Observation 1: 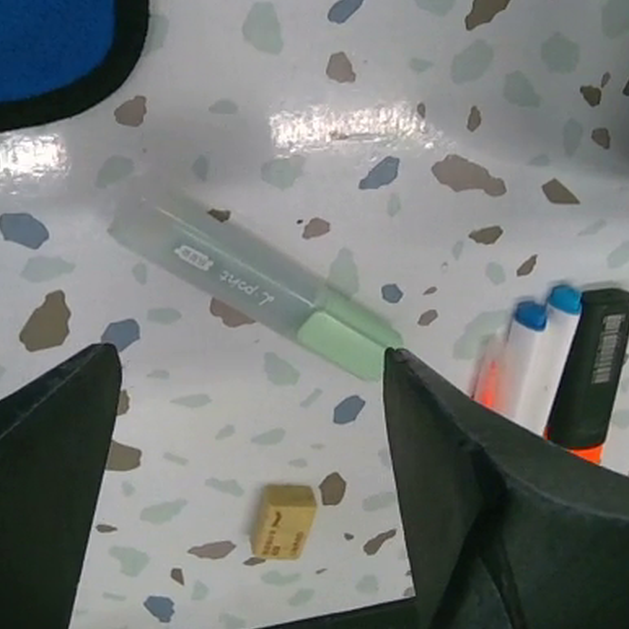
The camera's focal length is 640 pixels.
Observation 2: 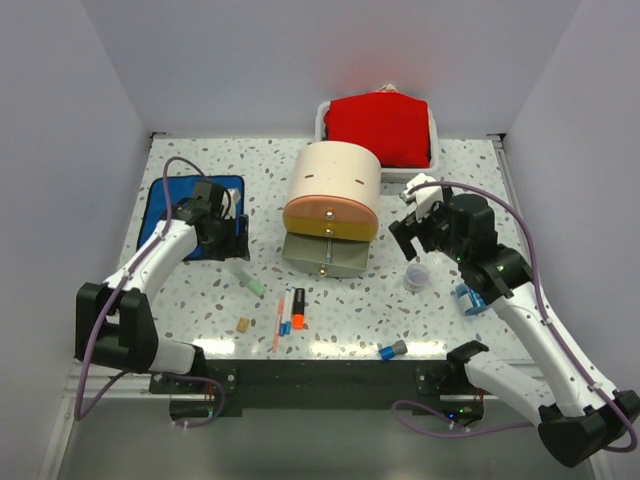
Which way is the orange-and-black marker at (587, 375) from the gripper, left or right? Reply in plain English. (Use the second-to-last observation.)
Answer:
I'm going with right.
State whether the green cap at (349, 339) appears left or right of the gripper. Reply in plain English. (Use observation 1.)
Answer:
For the green cap at (349, 339), it's right.
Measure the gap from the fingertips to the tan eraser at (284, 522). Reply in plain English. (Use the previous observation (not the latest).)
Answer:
Close to 6.1 inches.
